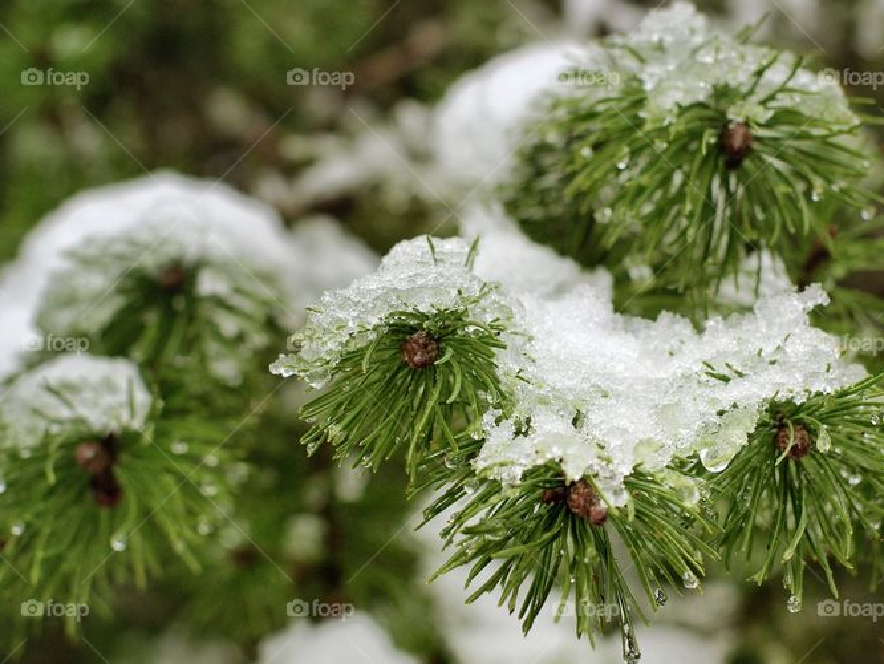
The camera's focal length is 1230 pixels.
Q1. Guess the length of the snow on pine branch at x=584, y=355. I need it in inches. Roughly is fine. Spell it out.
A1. Five inches.

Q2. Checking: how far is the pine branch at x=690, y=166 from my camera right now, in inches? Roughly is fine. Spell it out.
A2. Eleven inches.

